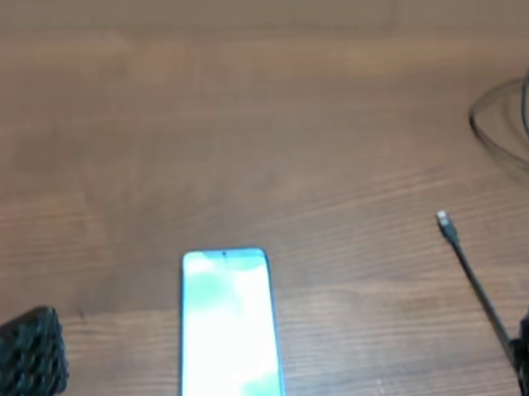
**side-to-side offset of the phone at (232, 389) from fingertips**
Around 3.4 centimetres to the left.

**How far forward, along the gripper's axis, is the phone at (232, 389) from the tips of the jaws?**
15.4 centimetres ahead.

**What's the end-effector-frame vertical offset between the gripper's line and the phone at (232, 389)?**
Moving 21.7 centimetres down aligns it.

